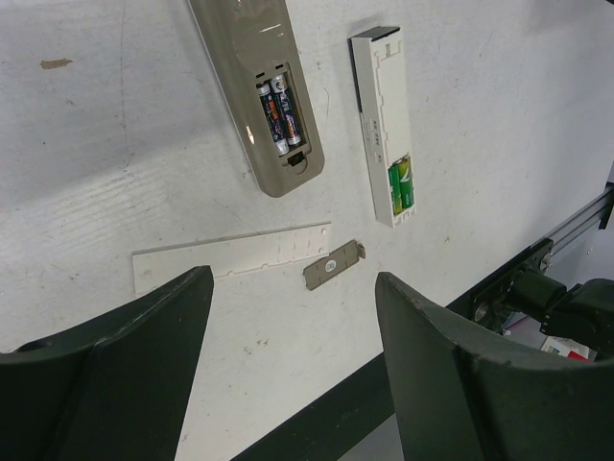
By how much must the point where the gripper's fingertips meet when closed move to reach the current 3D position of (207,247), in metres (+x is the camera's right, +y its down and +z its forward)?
(-0.059, -0.009, 0.099)

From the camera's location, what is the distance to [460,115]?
0.345 metres

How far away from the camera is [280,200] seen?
0.881ft

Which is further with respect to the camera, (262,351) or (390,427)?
(390,427)

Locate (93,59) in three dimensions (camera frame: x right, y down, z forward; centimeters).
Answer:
(-9.9, -8.3, 17.5)

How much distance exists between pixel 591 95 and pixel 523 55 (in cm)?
19.1

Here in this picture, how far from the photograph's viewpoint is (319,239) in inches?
11.92

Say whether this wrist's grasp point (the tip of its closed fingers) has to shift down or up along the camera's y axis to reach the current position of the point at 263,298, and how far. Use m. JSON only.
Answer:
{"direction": "down", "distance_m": 0.032}

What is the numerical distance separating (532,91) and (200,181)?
1.217 ft

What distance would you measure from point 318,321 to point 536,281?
355mm

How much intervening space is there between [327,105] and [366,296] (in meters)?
0.192

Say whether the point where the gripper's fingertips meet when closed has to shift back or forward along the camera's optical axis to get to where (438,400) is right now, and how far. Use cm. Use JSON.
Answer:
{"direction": "back", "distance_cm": 7.1}

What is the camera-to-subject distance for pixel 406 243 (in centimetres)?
37.4

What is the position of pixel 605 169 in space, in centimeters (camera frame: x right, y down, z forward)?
(49.3, -10.7, 61.1)

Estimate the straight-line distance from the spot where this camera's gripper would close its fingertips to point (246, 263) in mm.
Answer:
127

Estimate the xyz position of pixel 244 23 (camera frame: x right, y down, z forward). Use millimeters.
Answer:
(-30, -106, 187)

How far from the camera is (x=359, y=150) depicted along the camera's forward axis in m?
0.292

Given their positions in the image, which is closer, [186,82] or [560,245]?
[186,82]

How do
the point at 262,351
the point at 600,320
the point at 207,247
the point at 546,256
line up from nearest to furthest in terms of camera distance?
the point at 207,247, the point at 262,351, the point at 600,320, the point at 546,256

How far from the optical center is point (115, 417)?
0.078 m

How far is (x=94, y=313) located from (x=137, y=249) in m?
0.046

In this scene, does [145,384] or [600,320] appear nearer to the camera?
[145,384]

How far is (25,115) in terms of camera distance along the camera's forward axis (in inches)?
6.67

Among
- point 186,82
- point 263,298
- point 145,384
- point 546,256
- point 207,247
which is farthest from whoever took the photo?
point 546,256

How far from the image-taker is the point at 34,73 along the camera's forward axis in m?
0.165

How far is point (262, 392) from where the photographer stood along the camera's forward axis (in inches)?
13.33

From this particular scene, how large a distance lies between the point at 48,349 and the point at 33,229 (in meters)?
0.149
